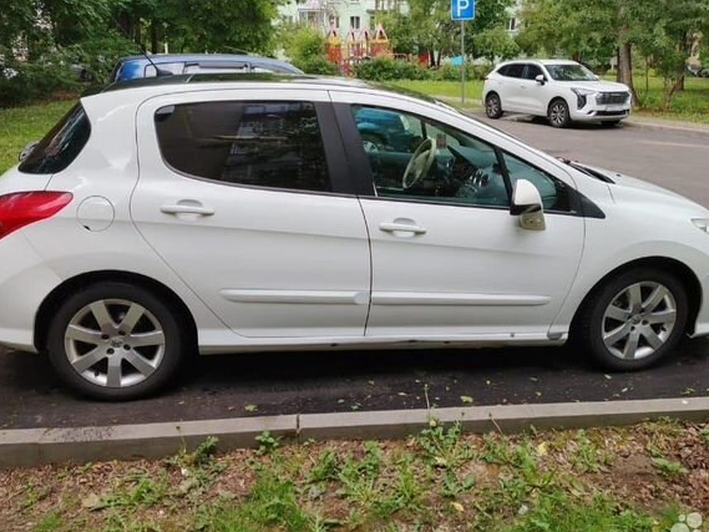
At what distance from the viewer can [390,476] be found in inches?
115

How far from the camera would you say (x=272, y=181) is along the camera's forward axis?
3507 millimetres

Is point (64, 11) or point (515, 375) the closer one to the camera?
point (515, 375)

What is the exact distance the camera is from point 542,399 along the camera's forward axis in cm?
364

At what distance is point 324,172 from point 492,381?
152cm

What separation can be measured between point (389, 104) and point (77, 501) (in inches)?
96.2

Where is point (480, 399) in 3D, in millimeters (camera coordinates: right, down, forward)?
(681, 722, 3630)

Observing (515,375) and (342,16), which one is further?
(342,16)

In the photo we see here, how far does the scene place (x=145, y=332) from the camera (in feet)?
11.6

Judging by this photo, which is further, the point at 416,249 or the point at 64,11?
the point at 64,11

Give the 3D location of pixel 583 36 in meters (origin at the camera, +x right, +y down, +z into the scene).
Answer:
(7.24, -7.24, 21.31)

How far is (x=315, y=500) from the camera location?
2776mm

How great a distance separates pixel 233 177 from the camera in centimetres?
348

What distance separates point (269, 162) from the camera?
11.6 feet

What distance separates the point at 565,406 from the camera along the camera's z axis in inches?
131

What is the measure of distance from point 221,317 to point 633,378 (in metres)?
2.39

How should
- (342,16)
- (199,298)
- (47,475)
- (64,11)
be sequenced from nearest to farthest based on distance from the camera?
1. (47,475)
2. (199,298)
3. (64,11)
4. (342,16)

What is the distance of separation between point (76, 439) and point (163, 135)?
5.06 ft

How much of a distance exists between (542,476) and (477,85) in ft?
115

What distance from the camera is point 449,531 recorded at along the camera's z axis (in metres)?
2.60

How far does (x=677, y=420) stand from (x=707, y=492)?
1.68ft

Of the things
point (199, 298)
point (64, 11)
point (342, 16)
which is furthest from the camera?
point (342, 16)

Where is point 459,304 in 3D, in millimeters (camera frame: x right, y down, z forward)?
(572, 211, 3670)
